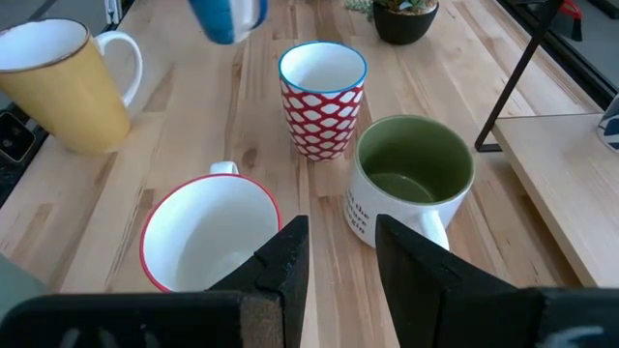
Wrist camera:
Operator: From the camera, how far is the red-rimmed mug near column 208, row 237 (mm)?
Robot: 249 mm
Operator: I'm about to grab the red-patterned mug near column 322, row 97. How wide is it (mm)?
Robot: 74 mm
Operator: checking depth order, the olive-lined mug near column 411, row 184 or the red-patterned mug near column 322, row 97 nearer the camera?
Robot: The red-patterned mug
Operator: Give me a length estimate for the red-patterned mug near column 322, row 97. Report lengths in mm.
Robot: 123 mm
Operator: How far is the cream-yellow mug near column 58, row 87 from me, looking through this camera (mm)?
Robot: 289 mm
Operator: Measure the straight-line distance from the red-rimmed mug near column 208, row 237 to the cream-yellow mug near column 58, row 87. Report lengths in mm.
Robot: 206 mm
